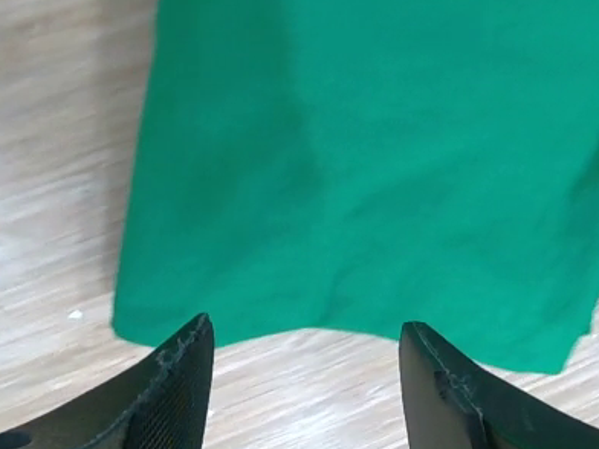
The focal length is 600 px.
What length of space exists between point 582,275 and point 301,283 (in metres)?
0.116

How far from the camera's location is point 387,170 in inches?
8.27

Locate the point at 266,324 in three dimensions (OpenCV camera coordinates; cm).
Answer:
(-1.2, 3.8, 22.9)

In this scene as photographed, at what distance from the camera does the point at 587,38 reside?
213 mm

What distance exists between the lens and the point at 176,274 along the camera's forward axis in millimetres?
205

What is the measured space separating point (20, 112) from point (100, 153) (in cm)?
2.8

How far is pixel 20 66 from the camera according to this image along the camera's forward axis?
0.200 metres

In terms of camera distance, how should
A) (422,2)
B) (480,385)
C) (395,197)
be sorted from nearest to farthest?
1. (480,385)
2. (422,2)
3. (395,197)

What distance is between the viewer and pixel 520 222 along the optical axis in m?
0.233

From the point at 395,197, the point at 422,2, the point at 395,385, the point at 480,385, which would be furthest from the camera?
the point at 395,385

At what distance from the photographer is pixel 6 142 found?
0.681 ft

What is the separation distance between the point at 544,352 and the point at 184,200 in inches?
6.56

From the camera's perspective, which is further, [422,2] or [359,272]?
[359,272]

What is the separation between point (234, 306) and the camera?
0.218 m

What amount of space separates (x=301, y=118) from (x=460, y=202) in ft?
0.238

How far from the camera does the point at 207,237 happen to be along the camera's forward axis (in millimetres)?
202

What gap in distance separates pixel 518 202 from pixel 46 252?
180 mm

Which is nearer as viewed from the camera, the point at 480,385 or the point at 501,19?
the point at 480,385

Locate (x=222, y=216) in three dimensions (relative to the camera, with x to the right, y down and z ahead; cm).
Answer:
(-2.5, -0.3, 20.0)

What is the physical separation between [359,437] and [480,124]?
0.171m

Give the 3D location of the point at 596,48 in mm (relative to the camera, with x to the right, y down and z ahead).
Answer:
(109, -64, 216)

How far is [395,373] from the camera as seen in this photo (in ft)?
0.953

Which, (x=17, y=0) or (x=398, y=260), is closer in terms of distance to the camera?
(x=17, y=0)
